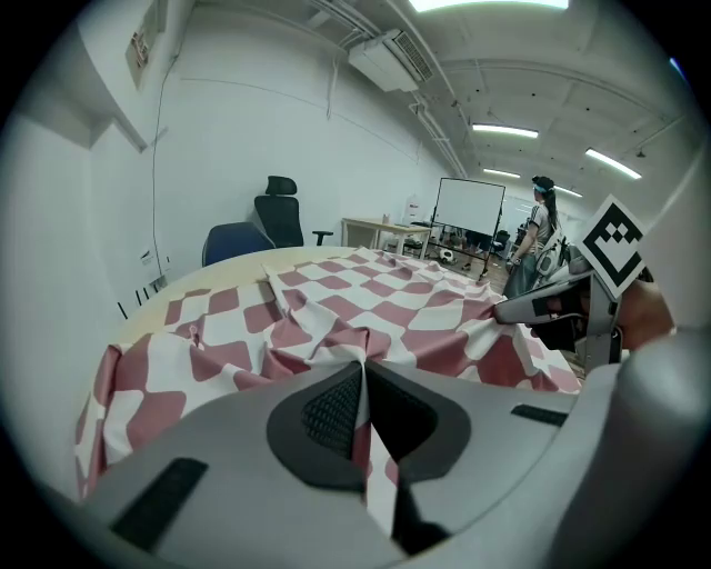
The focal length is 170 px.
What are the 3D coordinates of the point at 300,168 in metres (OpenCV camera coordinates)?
(-0.600, -1.197, 1.543)

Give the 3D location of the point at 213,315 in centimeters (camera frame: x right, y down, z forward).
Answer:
(-26.0, 6.2, 24.9)

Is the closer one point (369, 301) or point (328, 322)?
point (328, 322)

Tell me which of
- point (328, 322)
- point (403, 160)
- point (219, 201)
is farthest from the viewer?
point (403, 160)

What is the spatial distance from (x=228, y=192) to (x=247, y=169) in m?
0.270

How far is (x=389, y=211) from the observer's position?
119.43 inches

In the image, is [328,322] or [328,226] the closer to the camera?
[328,322]

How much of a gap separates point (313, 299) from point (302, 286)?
0.207 ft

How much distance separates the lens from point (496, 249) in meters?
4.820

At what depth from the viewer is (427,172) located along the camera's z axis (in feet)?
11.998

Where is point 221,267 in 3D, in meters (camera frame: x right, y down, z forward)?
(-0.417, -0.042, 0.436)

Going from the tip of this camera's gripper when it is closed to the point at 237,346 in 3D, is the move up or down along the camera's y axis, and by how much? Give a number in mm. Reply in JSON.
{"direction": "down", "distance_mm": 39}

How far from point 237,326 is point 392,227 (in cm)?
181.1

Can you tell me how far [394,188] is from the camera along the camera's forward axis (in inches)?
113.95

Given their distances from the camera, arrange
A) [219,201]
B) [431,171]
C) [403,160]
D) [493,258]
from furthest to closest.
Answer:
1. [493,258]
2. [431,171]
3. [403,160]
4. [219,201]

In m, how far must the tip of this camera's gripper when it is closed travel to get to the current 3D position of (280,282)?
0.325

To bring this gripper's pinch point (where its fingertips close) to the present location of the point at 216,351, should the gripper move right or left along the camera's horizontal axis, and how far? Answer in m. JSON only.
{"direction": "left", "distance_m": 0.200}

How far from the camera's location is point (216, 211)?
1.126 metres

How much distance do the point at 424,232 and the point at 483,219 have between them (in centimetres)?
123.6

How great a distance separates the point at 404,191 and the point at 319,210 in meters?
2.172

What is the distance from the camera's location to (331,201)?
2.015 meters

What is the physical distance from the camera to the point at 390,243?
3294 mm

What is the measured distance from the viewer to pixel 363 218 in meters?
2.460

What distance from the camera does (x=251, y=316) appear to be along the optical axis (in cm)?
25.2

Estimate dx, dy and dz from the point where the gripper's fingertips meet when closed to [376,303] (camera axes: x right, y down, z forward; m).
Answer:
(0.027, -0.011, 0.195)

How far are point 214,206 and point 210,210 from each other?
0.053 m

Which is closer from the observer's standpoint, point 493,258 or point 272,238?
point 272,238
